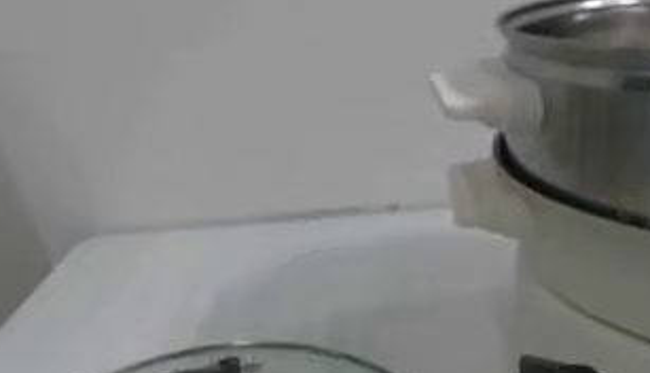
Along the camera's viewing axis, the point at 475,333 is 48.8 centimetres out.
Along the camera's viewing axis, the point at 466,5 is 64.9 centimetres out.
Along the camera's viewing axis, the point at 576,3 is 45.3 centimetres out.
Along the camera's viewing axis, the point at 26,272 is 76.1 centimetres out.
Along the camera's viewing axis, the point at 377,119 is 69.0 centimetres out.
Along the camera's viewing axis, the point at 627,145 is 27.6 centimetres out.
